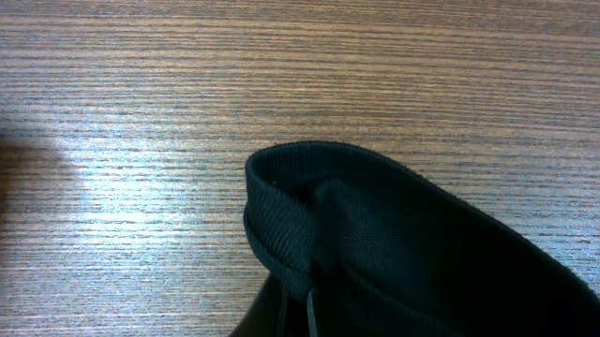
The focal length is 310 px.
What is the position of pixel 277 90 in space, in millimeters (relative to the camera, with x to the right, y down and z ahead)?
(-9, -30, 114)

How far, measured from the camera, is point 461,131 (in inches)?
4.44

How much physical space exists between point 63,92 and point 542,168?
180 millimetres

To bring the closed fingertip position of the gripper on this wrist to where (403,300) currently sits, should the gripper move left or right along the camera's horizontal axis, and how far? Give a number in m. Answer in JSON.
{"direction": "right", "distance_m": 0.036}

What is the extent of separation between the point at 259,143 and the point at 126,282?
0.214 feet

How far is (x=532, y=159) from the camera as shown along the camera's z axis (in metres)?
0.112

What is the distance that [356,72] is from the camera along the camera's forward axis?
11.5cm

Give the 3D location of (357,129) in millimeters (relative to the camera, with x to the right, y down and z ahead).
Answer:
(21, -15, 112)

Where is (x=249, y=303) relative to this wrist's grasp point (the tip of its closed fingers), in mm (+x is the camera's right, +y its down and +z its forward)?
(-16, 11, 7)

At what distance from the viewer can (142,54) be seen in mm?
115

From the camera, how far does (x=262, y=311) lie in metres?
0.064

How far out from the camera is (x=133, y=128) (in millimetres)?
110

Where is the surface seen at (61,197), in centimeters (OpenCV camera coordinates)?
(-8.4, 1.0, 10.6)

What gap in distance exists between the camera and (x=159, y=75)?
114 mm

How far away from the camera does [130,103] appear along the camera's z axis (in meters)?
0.112

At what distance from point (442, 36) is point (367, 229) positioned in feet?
0.267

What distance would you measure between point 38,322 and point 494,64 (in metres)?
0.187

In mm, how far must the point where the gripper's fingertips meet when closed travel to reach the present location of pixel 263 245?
15

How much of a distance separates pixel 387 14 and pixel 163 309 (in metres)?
0.136

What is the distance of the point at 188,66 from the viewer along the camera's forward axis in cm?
11.4

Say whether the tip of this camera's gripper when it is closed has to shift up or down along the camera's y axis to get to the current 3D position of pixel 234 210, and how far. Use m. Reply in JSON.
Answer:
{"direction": "up", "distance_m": 0.019}
